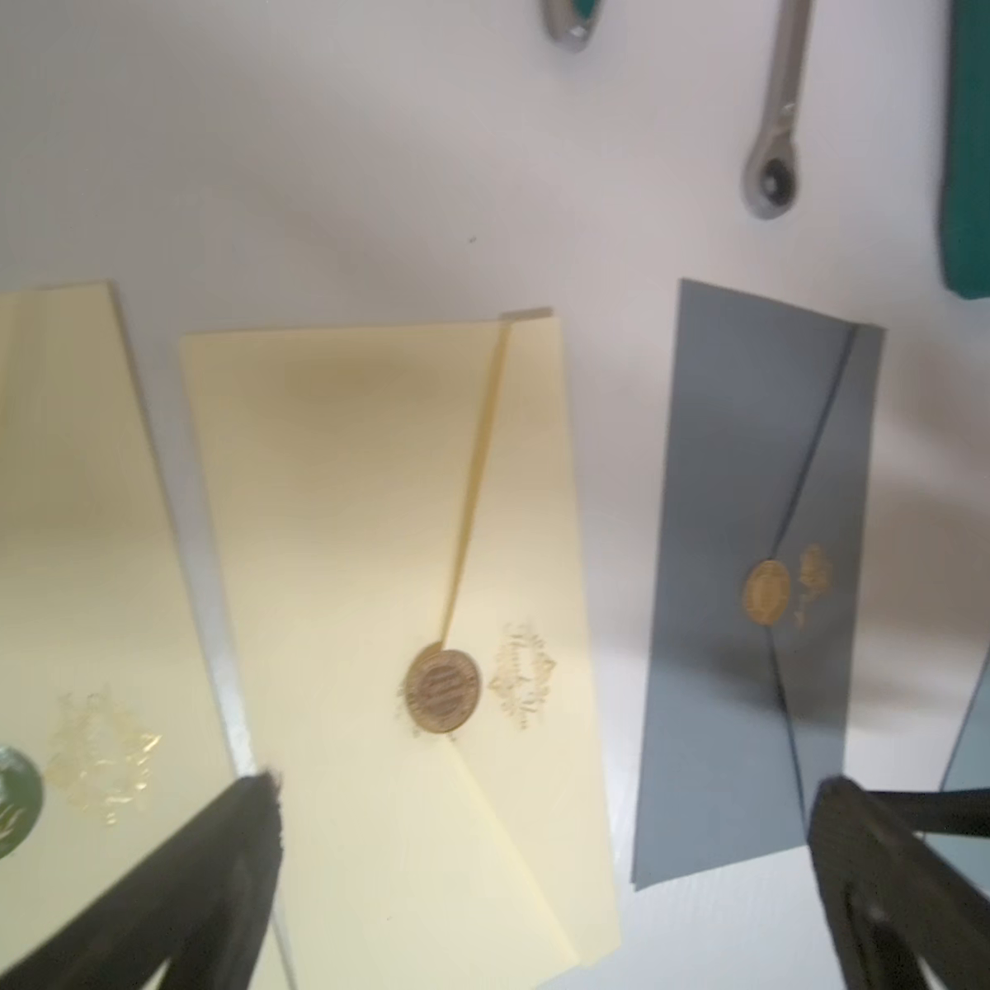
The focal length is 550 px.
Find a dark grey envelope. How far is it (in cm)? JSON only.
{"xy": [776, 369], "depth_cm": 22.6}
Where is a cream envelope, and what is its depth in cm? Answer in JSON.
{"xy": [386, 445], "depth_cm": 16.9}
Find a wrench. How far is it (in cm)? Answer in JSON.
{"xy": [771, 167], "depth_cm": 21.5}
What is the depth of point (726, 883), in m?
0.234
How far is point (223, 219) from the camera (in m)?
0.149
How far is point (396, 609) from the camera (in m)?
0.173
